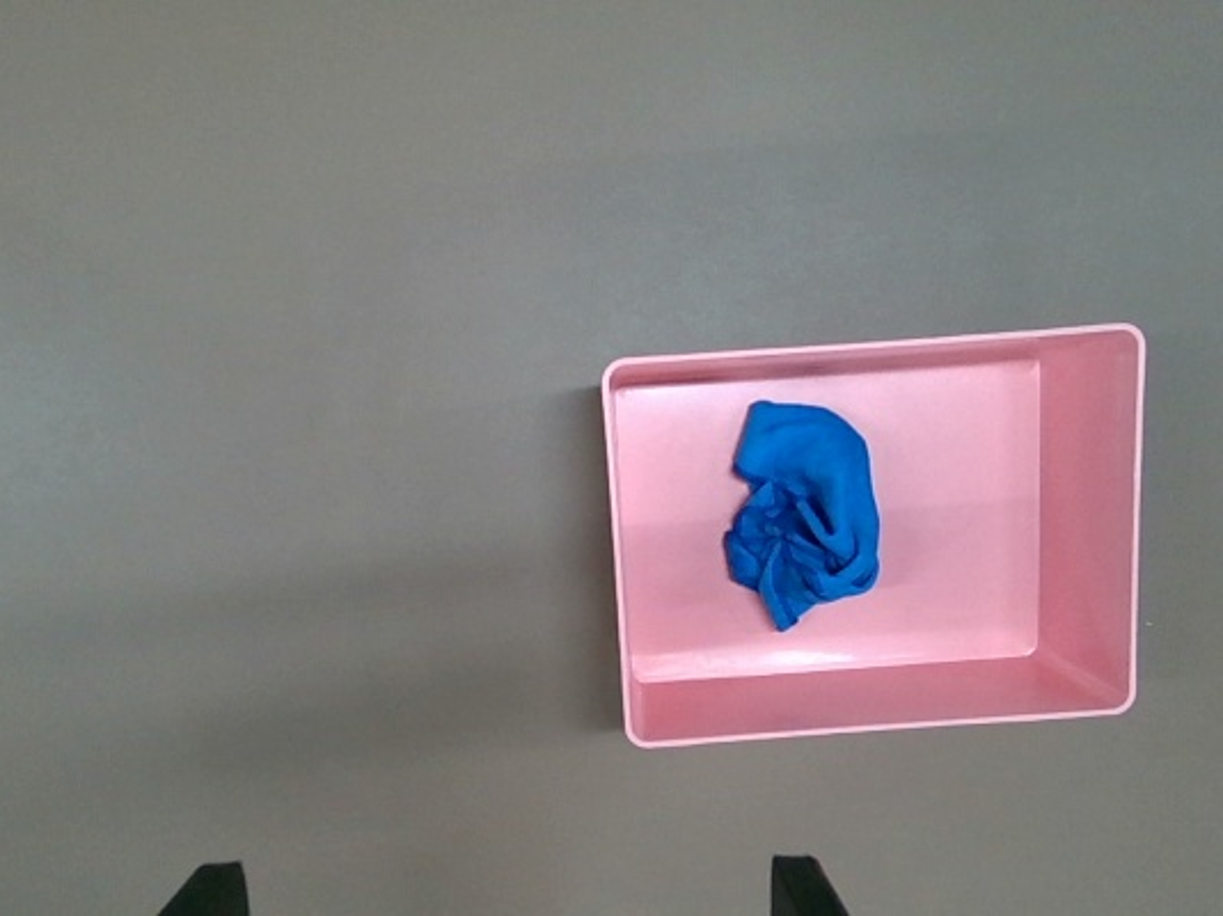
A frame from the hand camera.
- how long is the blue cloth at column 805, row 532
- 14.3 cm
